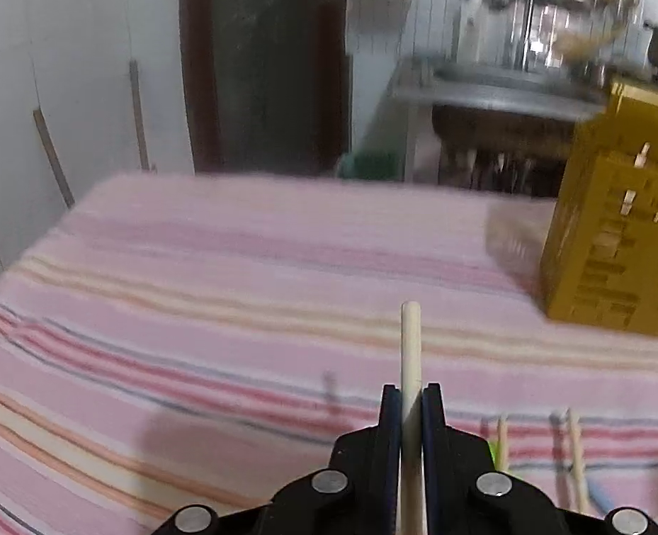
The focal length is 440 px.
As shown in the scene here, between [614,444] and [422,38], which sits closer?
[614,444]

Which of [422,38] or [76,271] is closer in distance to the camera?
[76,271]

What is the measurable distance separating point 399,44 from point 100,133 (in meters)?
1.116

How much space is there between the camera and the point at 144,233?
0.389 metres

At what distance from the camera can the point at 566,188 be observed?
0.277 meters

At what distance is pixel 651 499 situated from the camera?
0.515 feet

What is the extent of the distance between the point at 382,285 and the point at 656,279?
19.7 cm

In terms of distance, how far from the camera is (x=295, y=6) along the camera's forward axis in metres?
1.351

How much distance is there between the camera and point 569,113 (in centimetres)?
83.2

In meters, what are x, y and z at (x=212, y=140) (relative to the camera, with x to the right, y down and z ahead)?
(-0.489, -0.512, 1.697)

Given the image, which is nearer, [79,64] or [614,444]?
[614,444]

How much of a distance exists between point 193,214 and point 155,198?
0.070m

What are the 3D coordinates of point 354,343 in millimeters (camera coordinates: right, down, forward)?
(16, 47, 272)

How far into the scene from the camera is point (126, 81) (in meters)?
1.514

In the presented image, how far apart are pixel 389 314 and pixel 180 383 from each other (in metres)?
0.144

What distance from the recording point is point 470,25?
120.3cm

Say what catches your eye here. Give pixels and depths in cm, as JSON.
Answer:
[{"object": "blurred yellow holder", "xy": [651, 236], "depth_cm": 22.0}, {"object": "striped worktop", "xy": [197, 293], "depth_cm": 31.7}]

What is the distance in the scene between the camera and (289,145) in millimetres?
1667
